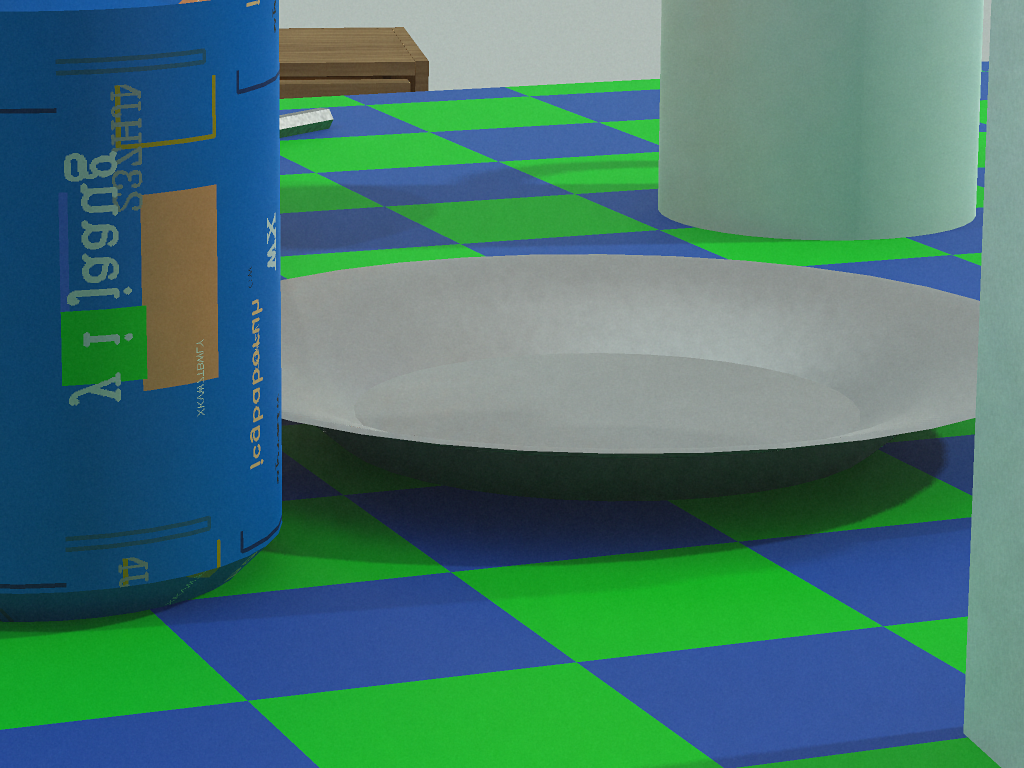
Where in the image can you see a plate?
(621, 371)

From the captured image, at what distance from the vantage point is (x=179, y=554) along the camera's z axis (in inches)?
20.66

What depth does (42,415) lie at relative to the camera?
1.678ft

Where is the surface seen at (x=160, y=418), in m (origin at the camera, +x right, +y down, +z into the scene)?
(-0.050, 0.005, 0.518)

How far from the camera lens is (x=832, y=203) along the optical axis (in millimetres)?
808

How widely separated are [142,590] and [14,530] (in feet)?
0.070

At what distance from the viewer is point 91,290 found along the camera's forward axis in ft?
1.671

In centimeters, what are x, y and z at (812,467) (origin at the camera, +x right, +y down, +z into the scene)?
(4.9, 1.4, 59.7)

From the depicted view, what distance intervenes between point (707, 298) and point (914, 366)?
0.193 feet

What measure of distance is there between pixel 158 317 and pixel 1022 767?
0.457 feet

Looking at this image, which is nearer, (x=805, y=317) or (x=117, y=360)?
(x=117, y=360)

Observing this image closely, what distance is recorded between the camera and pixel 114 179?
507 mm

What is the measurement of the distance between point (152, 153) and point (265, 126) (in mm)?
25

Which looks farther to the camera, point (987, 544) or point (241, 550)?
point (241, 550)

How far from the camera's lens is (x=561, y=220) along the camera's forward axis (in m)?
0.831

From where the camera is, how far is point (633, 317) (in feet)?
2.254

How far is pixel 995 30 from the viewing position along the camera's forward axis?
1.497 feet

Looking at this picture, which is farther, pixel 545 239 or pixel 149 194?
pixel 545 239
